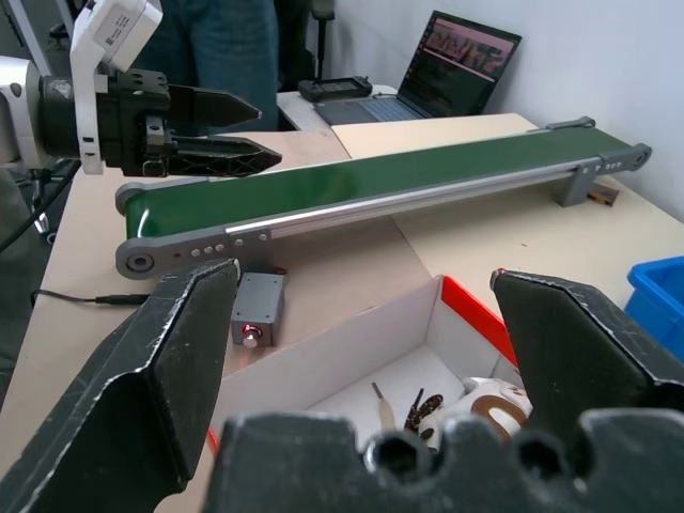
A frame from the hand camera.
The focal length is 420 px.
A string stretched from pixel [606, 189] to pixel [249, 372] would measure 59.4 cm.
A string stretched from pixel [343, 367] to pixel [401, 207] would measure 20.4 cm.
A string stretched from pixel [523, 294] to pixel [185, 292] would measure 6.9 cm.
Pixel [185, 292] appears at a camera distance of 7.4 cm.
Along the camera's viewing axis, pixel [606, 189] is 61.4 cm out.
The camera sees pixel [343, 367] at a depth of 32.1 cm.
